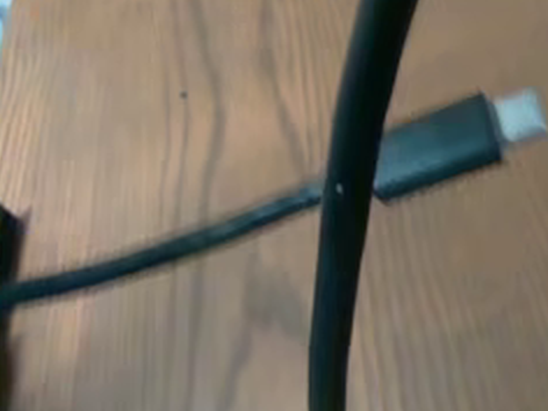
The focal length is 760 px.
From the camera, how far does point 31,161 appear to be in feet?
1.883

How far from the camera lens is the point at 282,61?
512mm

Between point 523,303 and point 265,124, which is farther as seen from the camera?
point 265,124

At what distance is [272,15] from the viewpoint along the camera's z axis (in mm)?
551

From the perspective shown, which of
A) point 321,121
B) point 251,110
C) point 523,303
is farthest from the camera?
point 251,110

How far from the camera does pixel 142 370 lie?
39.7 cm

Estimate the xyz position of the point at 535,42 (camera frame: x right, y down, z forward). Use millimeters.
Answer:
(148, -92, 414)

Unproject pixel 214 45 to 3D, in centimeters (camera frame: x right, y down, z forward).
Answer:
(-4.0, -11.6, 56.2)

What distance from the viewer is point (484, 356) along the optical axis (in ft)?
1.017

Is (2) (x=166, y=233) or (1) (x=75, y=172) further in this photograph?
(1) (x=75, y=172)

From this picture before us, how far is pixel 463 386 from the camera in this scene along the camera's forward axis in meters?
0.306

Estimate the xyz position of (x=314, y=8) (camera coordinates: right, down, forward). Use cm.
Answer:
(3.0, -13.8, 53.5)

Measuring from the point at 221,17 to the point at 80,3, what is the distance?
18.6 centimetres

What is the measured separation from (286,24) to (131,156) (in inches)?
5.57

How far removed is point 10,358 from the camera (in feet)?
1.475

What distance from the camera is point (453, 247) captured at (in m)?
0.353

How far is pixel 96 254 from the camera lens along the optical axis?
0.473 metres

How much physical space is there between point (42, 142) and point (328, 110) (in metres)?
0.237

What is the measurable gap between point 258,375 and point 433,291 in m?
0.092

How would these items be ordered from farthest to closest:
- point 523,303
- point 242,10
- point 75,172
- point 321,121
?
1. point 242,10
2. point 75,172
3. point 321,121
4. point 523,303

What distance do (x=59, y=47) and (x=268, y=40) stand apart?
0.220 m

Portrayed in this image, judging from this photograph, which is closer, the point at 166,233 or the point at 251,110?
the point at 166,233
